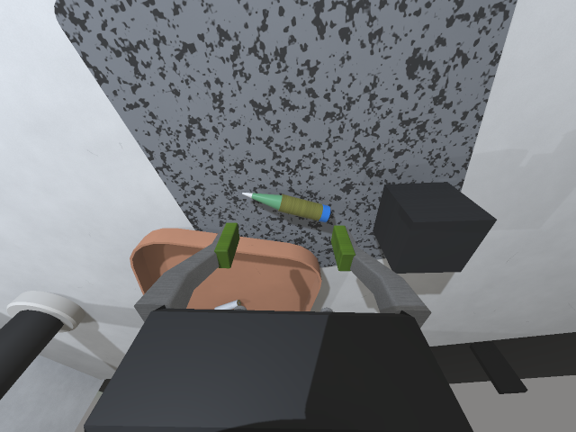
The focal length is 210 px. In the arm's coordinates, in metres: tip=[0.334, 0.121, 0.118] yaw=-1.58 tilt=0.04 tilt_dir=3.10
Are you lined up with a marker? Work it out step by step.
Marker: at (293, 206)
Spot straight below the gripper: (286, 186)
Error right in the picture ≈ 0.007 m
Error up in the picture ≈ -0.011 m
Picture right, in the arm's axes = (cos(yaw), sin(yaw)) = (cos(-1.58), sin(-1.58)) = (-0.009, -1.000)
Picture up, in the arm's axes = (-sin(yaw), cos(yaw)) = (1.000, -0.009)
Move = error right · picture right + error up · picture up = 0.007 · (-0.009, -1.000) + (-0.011) · (1.000, -0.009) = (-0.011, -0.007) m
Goal = tip + move = (0.334, 0.121) + (-0.011, -0.007) = (0.323, 0.114) m
Length of the move = √((-0.011)² + (-0.007)²) = 0.013 m
Lined up (within 0.02 m)? 0.013 < 0.02, so yes
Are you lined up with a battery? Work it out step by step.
Battery: at (229, 305)
Spot straight below the gripper: (286, 186)
Error right in the picture ≈ -0.079 m
Error up in the picture ≈ -0.195 m
Picture right, in the arm's axes = (cos(yaw), sin(yaw)) = (cos(-1.58), sin(-1.58)) = (-0.009, -1.000)
Picture up, in the arm's axes = (-sin(yaw), cos(yaw)) = (1.000, -0.009)
Move = error right · picture right + error up · picture up = -0.079 · (-0.009, -1.000) + (-0.195) · (1.000, -0.009) = (-0.194, 0.081) m
Goal = tip + move = (0.334, 0.121) + (-0.194, 0.081) = (0.140, 0.202) m
Length of the move = √((-0.194)² + 0.081²) = 0.210 m
Lined up (within 0.02 m)? 0.210 ≥ 0.02, so no
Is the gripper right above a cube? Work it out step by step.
Cube: at (429, 227)
Spot straight below the gripper: (286, 186)
Error right in the picture ≈ 0.107 m
Error up in the picture ≈ 0.002 m
Picture right, in the arm's axes = (cos(yaw), sin(yaw)) = (cos(-1.58), sin(-1.58)) = (-0.009, -1.000)
Picture up, in the arm's axes = (-sin(yaw), cos(yaw)) = (1.000, -0.009)
Move = error right · picture right + error up · picture up = 0.107 · (-0.009, -1.000) + 0.002 · (1.000, -0.009) = (0.001, -0.107) m
Goal = tip + move = (0.334, 0.121) + (0.001, -0.107) = (0.335, 0.014) m
Length of the move = √(0.001² + (-0.107)²) = 0.107 m
Lined up (within 0.02 m)? 0.107 ≥ 0.02, so no
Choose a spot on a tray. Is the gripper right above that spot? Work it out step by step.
Tray: at (245, 274)
Spot straight below the gripper: (286, 186)
Error right in the picture ≈ -0.052 m
Error up in the picture ≈ -0.130 m
Picture right, in the arm's axes = (cos(yaw), sin(yaw)) = (cos(-1.58), sin(-1.58)) = (-0.009, -1.000)
Picture up, in the arm's axes = (-sin(yaw), cos(yaw)) = (1.000, -0.009)
Move = error right · picture right + error up · picture up = -0.052 · (-0.009, -1.000) + (-0.130) · (1.000, -0.009) = (-0.130, 0.053) m
Goal = tip + move = (0.334, 0.121) + (-0.130, 0.053) = (0.204, 0.174) m
Length of the move = √((-0.130)² + 0.053²) = 0.140 m
Lined up (within 0.02 m)? 0.140 ≥ 0.02, so no
